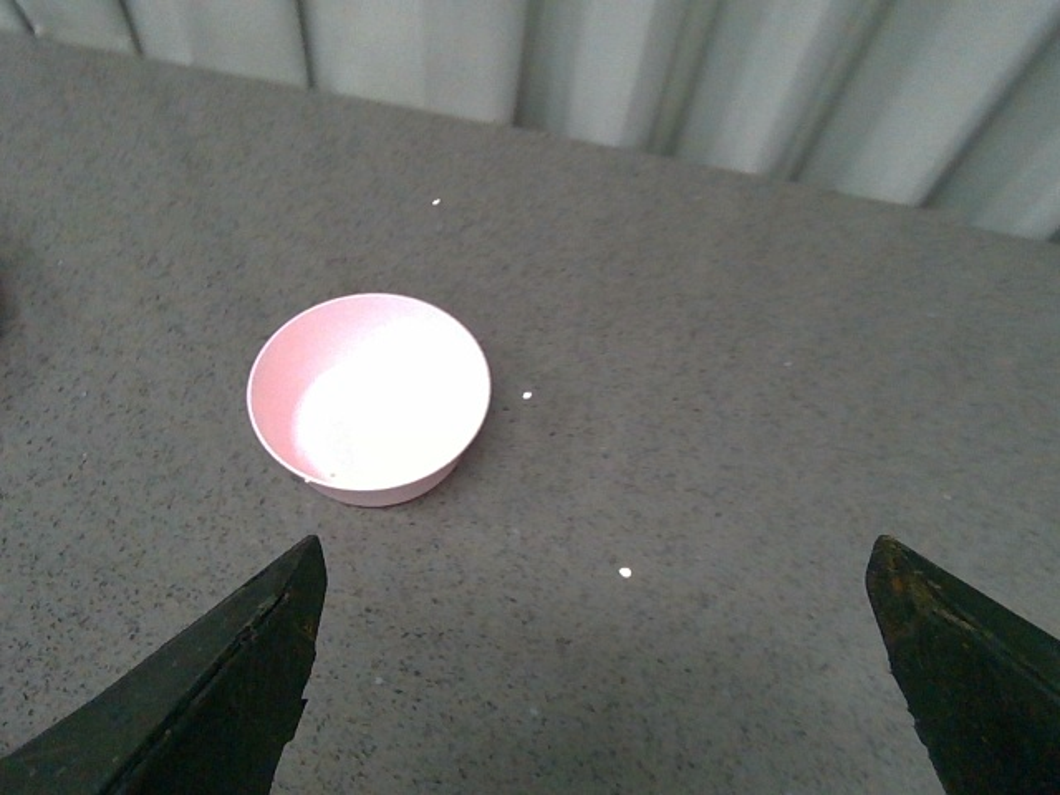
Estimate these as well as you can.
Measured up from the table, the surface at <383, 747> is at 0.0 in.
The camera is 12.6 in above the table.
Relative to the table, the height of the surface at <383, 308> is 1.6 in.
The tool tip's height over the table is 8.9 in.
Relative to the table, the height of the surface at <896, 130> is 1.7 in.
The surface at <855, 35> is 3.9 in above the table.
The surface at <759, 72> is 2.8 in above the table.
